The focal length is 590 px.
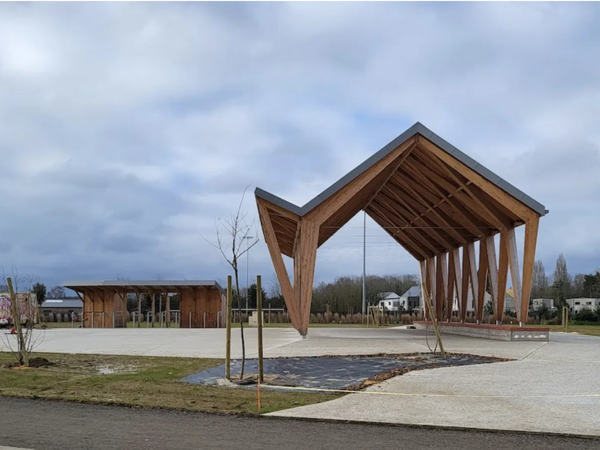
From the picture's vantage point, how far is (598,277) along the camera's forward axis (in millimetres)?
77025

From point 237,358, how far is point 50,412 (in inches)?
301

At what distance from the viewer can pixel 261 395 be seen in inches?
398

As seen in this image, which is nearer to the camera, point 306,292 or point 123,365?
point 123,365

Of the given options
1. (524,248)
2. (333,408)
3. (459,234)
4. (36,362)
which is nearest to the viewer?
(333,408)

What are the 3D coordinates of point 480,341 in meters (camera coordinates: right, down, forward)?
(7.23, 4.67, 23.63)

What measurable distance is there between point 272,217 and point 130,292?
734 inches

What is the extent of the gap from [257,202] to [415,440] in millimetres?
18705

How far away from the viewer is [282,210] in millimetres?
25334

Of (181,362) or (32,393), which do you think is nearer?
(32,393)

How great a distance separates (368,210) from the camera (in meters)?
36.4

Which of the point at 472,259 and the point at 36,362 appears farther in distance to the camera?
the point at 472,259

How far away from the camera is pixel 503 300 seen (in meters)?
27.4

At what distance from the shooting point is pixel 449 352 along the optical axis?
18419mm

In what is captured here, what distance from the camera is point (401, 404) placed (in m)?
9.30

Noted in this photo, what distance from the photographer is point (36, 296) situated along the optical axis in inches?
930

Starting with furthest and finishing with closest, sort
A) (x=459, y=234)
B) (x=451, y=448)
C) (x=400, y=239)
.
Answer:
(x=400, y=239)
(x=459, y=234)
(x=451, y=448)

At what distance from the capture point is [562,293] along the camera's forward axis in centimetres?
7345

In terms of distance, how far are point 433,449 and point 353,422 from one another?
1555mm

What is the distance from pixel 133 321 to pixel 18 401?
34474 mm

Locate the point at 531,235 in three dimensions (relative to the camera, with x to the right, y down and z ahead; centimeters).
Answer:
(950, 43, 2423)

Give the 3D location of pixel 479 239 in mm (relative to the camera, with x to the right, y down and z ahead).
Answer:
(9008, 716, 29621)

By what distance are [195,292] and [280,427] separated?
1370 inches
